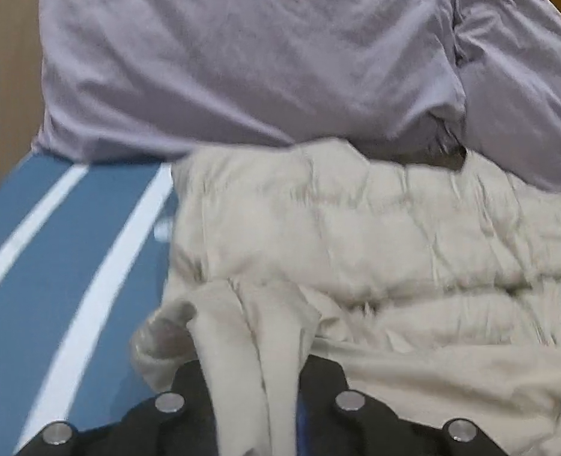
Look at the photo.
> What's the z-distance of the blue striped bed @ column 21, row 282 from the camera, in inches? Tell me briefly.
11.2 inches.
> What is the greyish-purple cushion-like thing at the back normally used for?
Resting your head
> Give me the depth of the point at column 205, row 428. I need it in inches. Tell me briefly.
About 2.9 inches.
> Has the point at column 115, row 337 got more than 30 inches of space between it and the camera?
No.
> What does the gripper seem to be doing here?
It seems to be handling or folding a beige padded item on a striped surface.
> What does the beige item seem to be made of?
Soft, padded fabric
